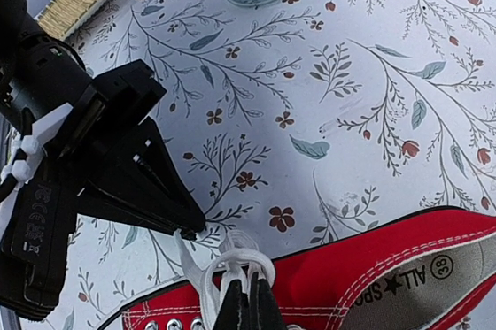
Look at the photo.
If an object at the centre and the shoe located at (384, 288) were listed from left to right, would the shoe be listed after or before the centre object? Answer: after
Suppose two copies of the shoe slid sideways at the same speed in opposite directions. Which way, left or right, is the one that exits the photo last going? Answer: left
